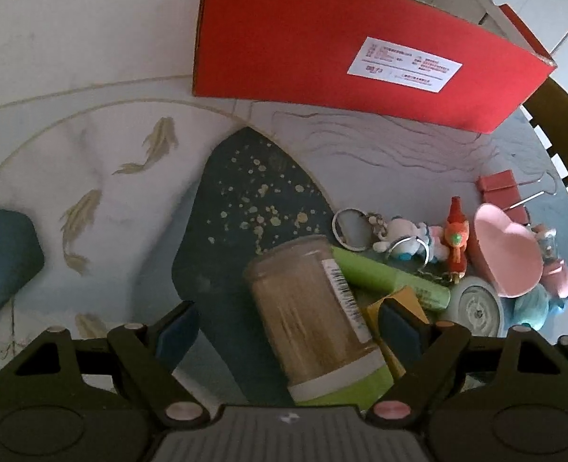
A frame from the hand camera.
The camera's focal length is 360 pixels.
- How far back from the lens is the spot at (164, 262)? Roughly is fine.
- Approximately 170 mm
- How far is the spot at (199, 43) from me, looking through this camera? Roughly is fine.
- Approximately 176 mm
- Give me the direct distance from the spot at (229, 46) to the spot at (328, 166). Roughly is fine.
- Approximately 96 mm
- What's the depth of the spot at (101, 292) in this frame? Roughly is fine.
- Approximately 155 mm
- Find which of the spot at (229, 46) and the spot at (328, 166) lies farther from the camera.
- The spot at (328, 166)
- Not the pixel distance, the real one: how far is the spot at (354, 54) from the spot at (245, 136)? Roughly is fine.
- Approximately 85 mm
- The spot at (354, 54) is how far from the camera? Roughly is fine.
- Approximately 193 mm
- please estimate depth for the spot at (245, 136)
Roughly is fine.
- Approximately 215 mm
